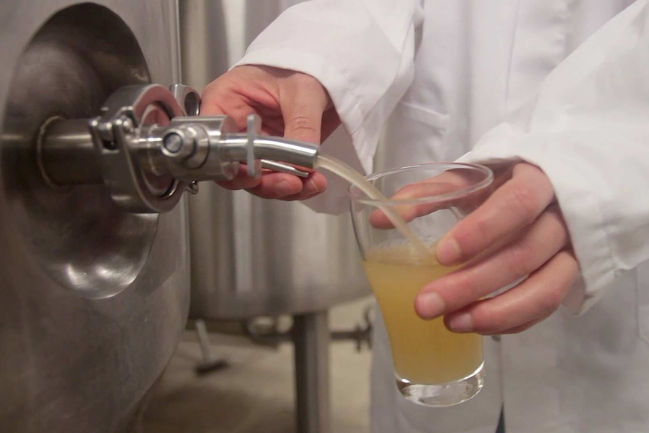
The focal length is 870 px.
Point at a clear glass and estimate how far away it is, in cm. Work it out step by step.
Pixel: (417, 266)
Endpoints: (410, 167), (433, 404)
Size in the image = √((433 − 410)² + (404 − 167)²) = 238 px
Real size ≈ 13.5 cm
Depth = focal length × real size / size in the image = 870 × 13.5 / 238 = 49.3 cm
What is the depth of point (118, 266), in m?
0.425
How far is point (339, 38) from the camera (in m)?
0.584
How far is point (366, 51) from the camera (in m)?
0.597
